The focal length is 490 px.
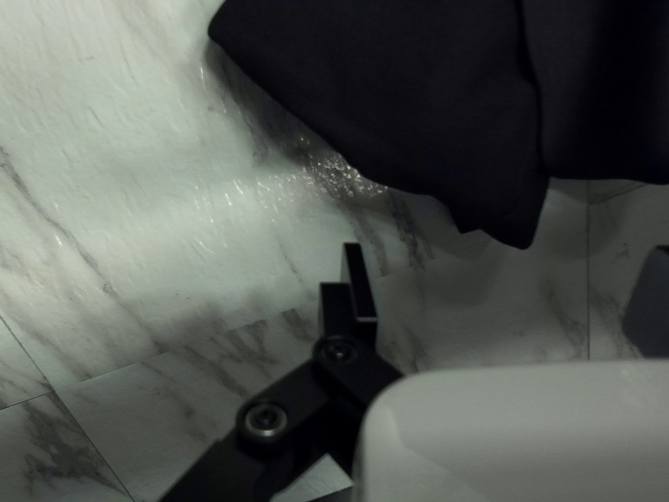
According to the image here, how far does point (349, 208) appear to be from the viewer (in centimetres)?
24.6

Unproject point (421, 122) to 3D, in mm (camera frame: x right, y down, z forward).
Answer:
(32, -48, 185)

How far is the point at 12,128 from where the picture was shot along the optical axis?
0.635ft

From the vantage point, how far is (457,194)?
203mm

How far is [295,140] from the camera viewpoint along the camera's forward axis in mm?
224

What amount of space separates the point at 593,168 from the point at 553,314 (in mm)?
107

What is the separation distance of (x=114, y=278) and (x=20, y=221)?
0.048 m

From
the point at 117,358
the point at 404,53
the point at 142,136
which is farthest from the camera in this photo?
the point at 117,358

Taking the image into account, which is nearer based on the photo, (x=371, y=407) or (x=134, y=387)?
(x=371, y=407)

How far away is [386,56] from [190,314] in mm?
159

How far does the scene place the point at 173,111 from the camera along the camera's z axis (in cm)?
20.6

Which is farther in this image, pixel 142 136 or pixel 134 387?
pixel 134 387

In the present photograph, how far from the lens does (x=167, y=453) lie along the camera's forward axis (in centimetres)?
29.0

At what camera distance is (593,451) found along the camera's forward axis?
6.9 centimetres

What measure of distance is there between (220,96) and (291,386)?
14.7 cm

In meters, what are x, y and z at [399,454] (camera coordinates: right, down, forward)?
(0.009, 0.028, 0.069)

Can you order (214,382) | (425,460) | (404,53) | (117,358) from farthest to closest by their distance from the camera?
(214,382) > (117,358) > (404,53) > (425,460)

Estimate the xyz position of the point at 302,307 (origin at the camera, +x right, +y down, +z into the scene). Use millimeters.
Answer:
(-18, 31, 266)

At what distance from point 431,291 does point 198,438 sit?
0.541ft

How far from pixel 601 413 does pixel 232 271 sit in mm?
195

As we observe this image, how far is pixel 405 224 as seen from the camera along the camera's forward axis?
258mm

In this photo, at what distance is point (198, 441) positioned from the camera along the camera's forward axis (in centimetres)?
29.2

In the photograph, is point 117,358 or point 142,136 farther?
point 117,358
